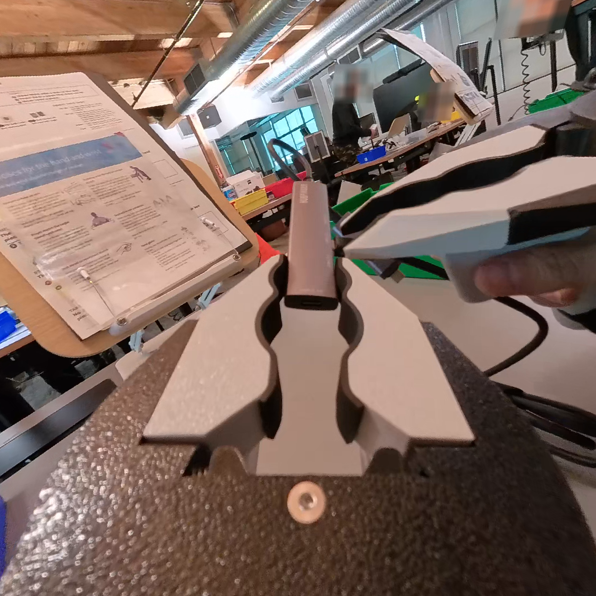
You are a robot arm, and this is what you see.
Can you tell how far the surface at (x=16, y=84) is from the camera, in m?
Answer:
0.50 m
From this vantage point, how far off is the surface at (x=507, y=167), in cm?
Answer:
13 cm
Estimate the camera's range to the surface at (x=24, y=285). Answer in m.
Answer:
0.38 m
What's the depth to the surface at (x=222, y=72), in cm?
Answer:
473 cm
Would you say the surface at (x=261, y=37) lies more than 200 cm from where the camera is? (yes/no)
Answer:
Yes
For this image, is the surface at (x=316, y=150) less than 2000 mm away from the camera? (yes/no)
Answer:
No
